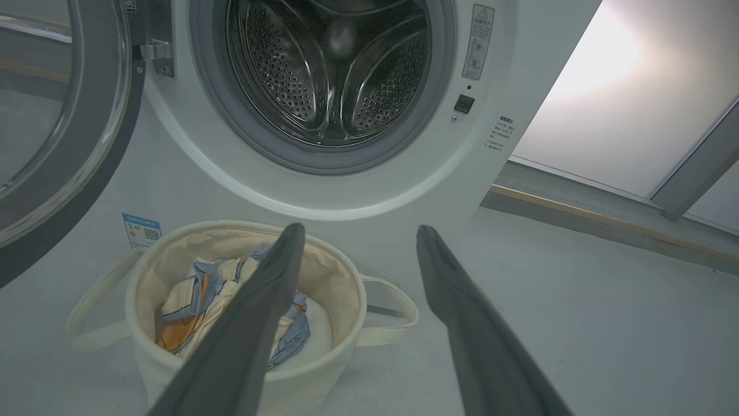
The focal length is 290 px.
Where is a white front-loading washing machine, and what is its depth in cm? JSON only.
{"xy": [329, 114], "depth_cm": 46.2}
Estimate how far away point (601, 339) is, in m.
0.801
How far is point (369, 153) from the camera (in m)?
0.450
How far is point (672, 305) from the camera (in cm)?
102.6
